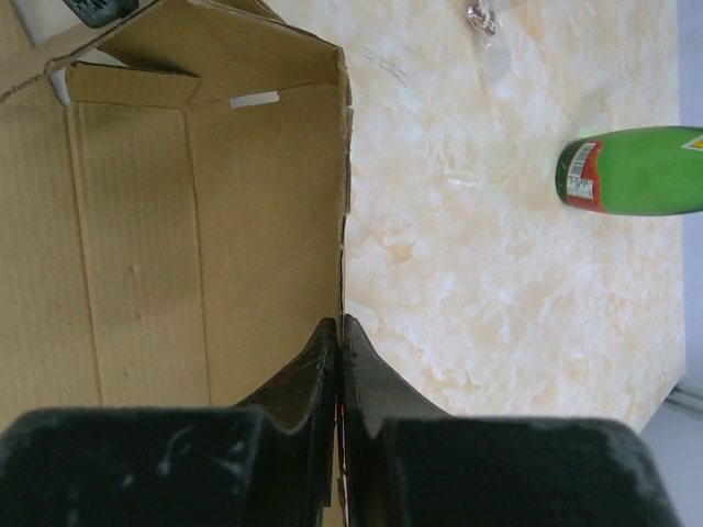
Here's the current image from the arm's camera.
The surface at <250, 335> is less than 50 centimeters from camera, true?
Yes.
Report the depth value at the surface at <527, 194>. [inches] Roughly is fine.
14 inches.
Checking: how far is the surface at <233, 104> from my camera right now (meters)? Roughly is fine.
0.20 meters.
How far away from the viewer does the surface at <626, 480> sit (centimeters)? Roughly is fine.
3 centimeters.
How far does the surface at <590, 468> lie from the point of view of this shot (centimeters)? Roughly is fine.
3 centimeters.
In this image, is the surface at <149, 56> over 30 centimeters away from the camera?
No.
